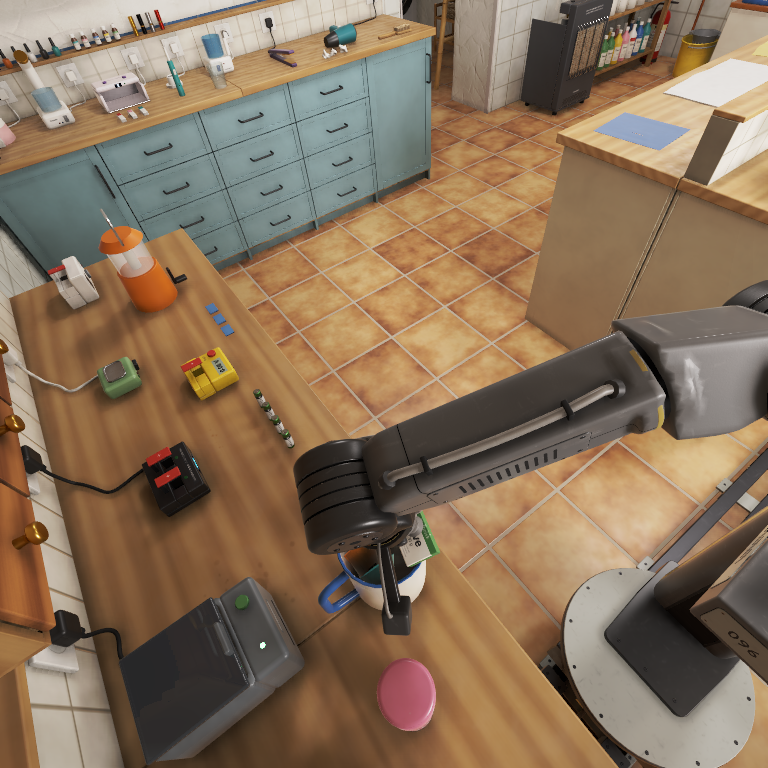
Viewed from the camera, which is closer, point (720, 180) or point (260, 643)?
point (260, 643)

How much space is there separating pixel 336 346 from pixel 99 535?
154.8cm

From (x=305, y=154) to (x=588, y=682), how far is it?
2.663 m

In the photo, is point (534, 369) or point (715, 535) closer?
point (534, 369)

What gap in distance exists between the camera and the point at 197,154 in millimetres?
2182

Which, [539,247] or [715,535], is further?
[539,247]

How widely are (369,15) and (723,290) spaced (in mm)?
2643

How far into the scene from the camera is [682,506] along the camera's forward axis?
5.196ft

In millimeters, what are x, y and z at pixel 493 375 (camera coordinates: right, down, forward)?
(503, -39, 2023)

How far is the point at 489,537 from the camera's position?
1.570 meters

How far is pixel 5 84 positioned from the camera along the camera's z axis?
1.982 metres

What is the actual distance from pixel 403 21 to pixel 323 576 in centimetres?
312.7

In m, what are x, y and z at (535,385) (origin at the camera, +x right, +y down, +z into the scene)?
(0.104, 0.001, 0.302)

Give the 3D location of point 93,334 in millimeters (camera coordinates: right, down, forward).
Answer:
(-715, -122, 1084)

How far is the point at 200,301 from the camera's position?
113.1cm

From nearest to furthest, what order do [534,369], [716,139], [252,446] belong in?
[534,369], [252,446], [716,139]

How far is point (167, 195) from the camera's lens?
222.1 cm

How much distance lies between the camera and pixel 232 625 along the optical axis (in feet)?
1.844

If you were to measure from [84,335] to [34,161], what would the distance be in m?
1.306

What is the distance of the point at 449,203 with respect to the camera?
9.733 ft

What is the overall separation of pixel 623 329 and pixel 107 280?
1.329 m

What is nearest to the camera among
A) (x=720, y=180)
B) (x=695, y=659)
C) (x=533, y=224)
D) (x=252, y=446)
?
(x=252, y=446)

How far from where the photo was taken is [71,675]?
1.854ft
